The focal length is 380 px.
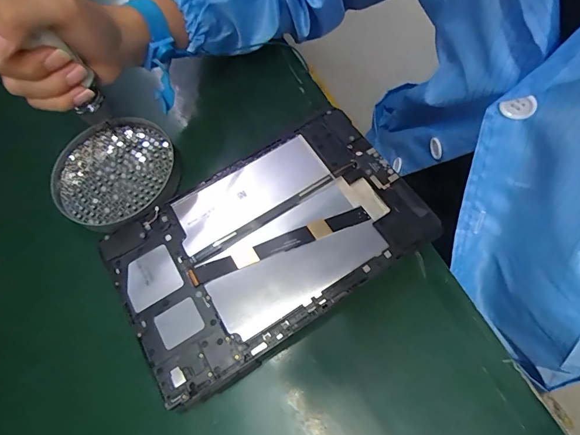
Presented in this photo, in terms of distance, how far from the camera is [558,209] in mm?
221

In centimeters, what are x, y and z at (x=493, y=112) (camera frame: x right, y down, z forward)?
(12.8, -6.6, 23.5)

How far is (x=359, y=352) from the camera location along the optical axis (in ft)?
0.98

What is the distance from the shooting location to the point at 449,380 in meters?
0.28

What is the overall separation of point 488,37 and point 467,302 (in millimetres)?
191

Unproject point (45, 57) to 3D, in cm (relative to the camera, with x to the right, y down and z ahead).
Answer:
(-16.0, -10.5, 25.3)

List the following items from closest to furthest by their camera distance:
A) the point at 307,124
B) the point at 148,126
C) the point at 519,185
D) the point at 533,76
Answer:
the point at 533,76
the point at 519,185
the point at 307,124
the point at 148,126

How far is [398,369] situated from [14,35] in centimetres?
34.0

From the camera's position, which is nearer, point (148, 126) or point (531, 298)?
point (531, 298)

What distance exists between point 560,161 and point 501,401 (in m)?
0.17

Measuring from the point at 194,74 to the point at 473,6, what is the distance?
315mm

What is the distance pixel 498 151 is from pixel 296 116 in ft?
0.68

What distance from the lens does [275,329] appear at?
0.908 feet

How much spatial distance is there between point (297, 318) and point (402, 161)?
239 mm

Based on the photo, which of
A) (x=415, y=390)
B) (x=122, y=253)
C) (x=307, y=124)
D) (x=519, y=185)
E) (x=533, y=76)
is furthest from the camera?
(x=307, y=124)

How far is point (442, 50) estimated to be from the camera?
0.32m

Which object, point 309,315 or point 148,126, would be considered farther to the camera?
point 148,126

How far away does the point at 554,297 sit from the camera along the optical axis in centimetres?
26.0

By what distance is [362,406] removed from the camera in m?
0.28

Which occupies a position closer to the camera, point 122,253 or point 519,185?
point 519,185

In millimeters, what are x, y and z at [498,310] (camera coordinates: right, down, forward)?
(194, 86, 348)

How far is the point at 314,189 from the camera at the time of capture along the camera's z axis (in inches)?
12.48

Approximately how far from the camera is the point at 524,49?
0.21 metres
